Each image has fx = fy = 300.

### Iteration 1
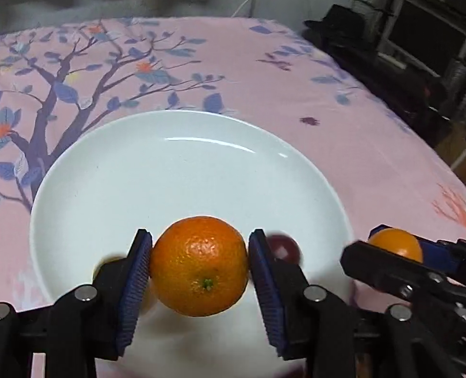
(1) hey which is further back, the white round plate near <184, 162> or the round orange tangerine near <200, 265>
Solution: The white round plate
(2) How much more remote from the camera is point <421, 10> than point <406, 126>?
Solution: 587mm
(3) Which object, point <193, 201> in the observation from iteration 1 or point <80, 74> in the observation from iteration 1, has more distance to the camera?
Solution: Point <80, 74> in the observation from iteration 1
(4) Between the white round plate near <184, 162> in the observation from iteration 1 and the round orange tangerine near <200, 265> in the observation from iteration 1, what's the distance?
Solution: 180mm

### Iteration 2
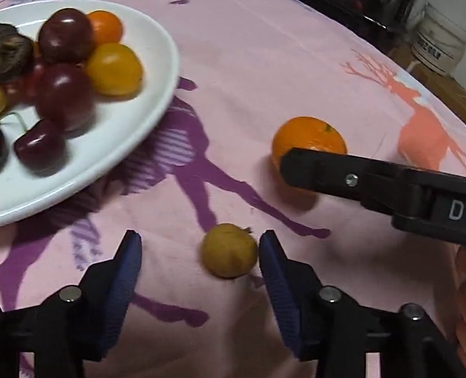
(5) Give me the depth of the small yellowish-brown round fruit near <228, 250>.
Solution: 126mm
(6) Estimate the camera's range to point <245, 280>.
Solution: 140mm
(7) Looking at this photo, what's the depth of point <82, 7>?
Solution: 217mm
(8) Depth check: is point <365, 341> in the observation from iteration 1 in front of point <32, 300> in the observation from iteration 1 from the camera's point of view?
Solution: Yep
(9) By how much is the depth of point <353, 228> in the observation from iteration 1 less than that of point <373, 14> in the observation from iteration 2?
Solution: 531mm
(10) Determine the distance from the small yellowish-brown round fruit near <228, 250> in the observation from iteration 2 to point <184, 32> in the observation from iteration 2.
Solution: 239mm
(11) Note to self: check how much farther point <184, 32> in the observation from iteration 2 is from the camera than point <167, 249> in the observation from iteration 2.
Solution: 129mm
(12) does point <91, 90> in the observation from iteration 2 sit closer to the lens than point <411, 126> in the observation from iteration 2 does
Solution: Yep
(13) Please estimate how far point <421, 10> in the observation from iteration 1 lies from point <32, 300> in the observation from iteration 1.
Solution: 1730mm
